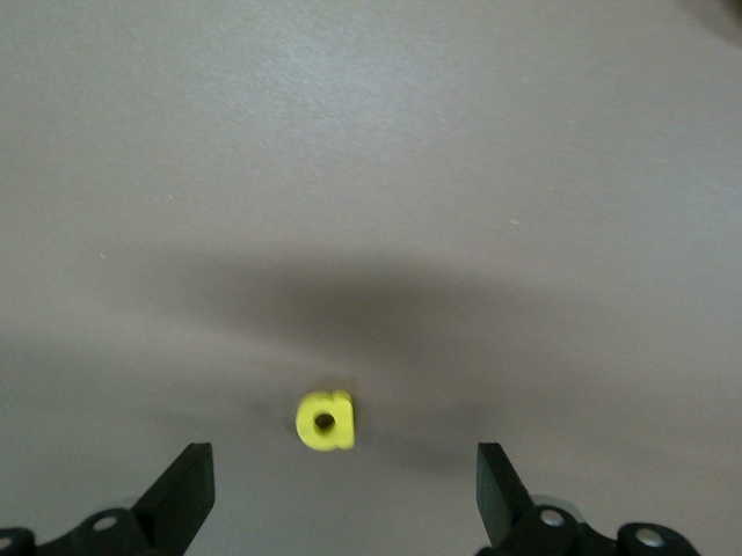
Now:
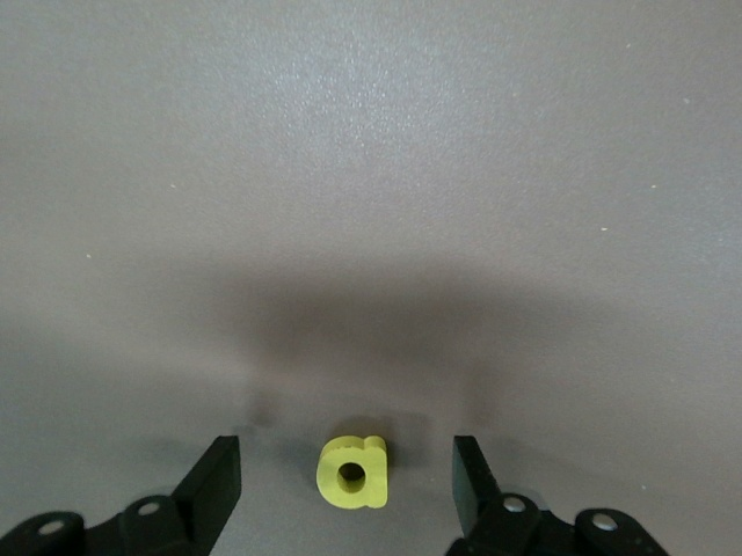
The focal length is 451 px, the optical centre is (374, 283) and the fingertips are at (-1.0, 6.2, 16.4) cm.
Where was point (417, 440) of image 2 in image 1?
[379, 394]
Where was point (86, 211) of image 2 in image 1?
[96, 218]
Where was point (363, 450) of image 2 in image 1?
[333, 403]
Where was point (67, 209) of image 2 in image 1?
[80, 217]
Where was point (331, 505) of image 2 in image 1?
[308, 448]
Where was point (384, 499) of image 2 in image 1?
[352, 443]
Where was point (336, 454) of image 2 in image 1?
[312, 406]
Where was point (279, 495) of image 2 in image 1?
[264, 440]
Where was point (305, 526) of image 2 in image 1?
[287, 465]
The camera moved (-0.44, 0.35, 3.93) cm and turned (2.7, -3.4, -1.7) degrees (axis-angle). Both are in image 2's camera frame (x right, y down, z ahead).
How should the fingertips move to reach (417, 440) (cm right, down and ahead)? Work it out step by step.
Same point in image 1: (379, 394)
Lens distortion: small
Without the rotation = (379, 394) rotated by (-2.7, 3.4, 1.7) degrees = (402, 418)
Disparity in y = 418 − 440 = -22 px
Pixels from centre = 418 − 283 = 135 px
Depth = (focal length × move down − pixels from centre × move ahead) / disparity = (451 × 0.35 − 135 × 3.93) / (-22) = (157.85 − 530.55) / (-22) = -372.7 / (-22) = 16.9 cm
Right of the camera = (x − centre x) × depth / focal length = (417 − 374) × 16.9 / 451 = 1.6 cm
Down from the camera = (y − centre y) × depth / focal length = (440 − 283) × 16.9 / 451 = 5.9 cm
From the fingertips = (right, down, depth) − fingertips = (1.6, 5.9, 16.9) − (-1.0, 6.2, 16.4) = (2.6, -0.3, 0.5) cm
If I closed now, would that point be between the fingertips? maybe
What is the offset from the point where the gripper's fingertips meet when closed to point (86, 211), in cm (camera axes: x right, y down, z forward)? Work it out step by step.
Same point in image 1: (96, 218)
Lens distortion: small
Without the rotation = (96, 218) rotated by (-2.7, 3.4, 1.7) degrees = (135, 234)
Disparity in x = 135 − 86 = 49 px
Pixels from centre = 135 − 374 = -239 px
Depth = (focal length × move right − pixels from centre × move ahead) / disparity = (451 × (-0.44) − (-239) × 3.93) / 49 = (-198.44 − (-939.27)) / 49 = 740.83 / 49 = 15.1 cm
Right of the camera ≈ -9.8 cm
Down from the camera ≈ -2.4 cm
From the fingertips = (right, down, depth) − fingertips = (-9.8, -2.4, 15.1) − (-1.0, 6.2, 16.4) = (-8.8, -8.6, -1.3) cm
If I closed now, would that point be between the fingertips? no
